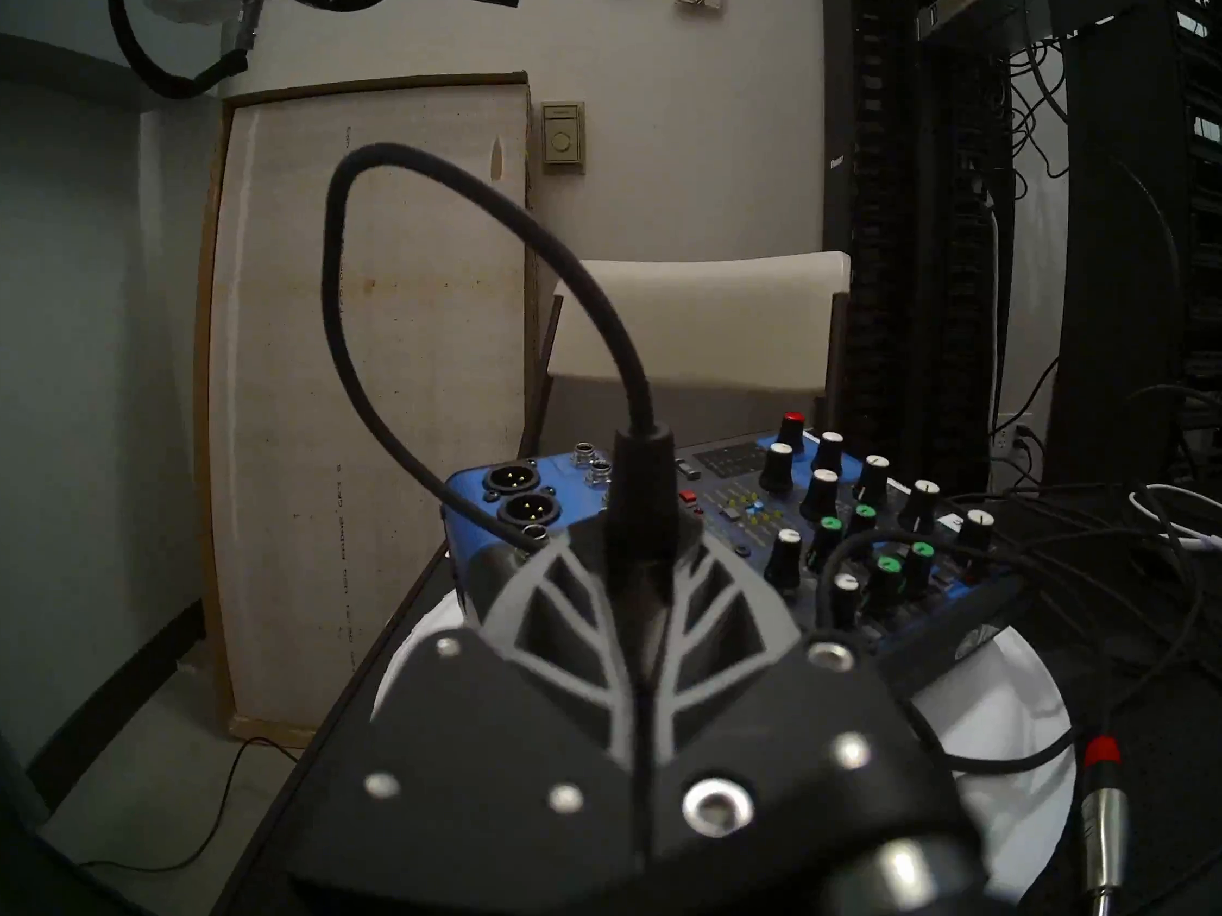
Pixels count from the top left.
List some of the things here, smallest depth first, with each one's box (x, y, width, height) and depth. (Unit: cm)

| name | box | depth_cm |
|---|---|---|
| white round plate | [914, 628, 162, 272] | 15.3 |
| blue audio mixer | [445, 414, 576, 281] | 22.2 |
| beige folding chair | [519, 252, 331, 205] | 75.4 |
| white wooden panel | [209, 85, 318, 642] | 90.7 |
| beige wall switch | [541, 102, 43, 64] | 99.7 |

